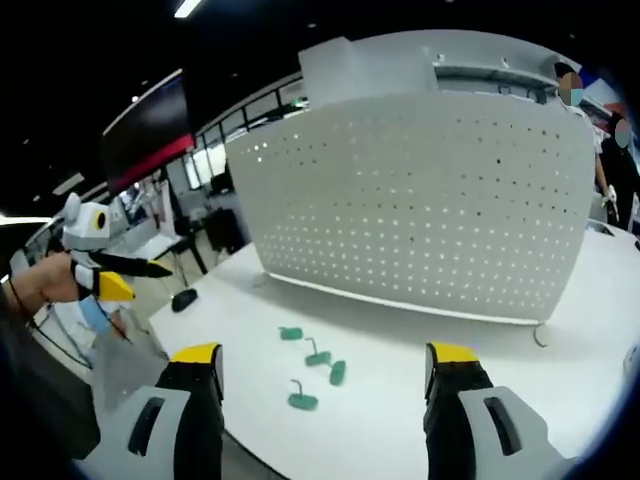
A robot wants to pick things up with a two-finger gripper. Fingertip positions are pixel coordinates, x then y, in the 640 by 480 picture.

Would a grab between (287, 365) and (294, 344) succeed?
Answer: No

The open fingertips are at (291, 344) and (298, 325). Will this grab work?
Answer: Yes

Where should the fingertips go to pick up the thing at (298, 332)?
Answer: [[271, 336], [312, 329]]

